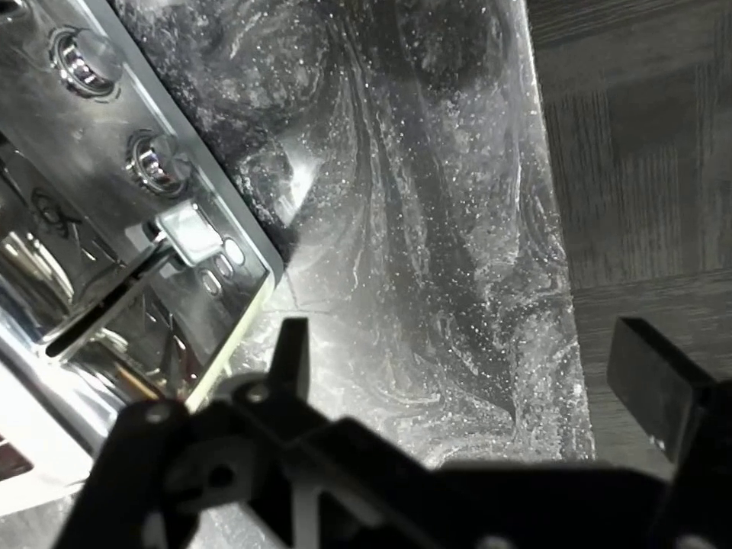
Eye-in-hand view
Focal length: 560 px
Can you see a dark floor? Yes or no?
yes
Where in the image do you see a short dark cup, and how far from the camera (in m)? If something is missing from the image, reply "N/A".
N/A
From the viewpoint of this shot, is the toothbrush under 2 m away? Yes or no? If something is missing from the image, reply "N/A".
N/A
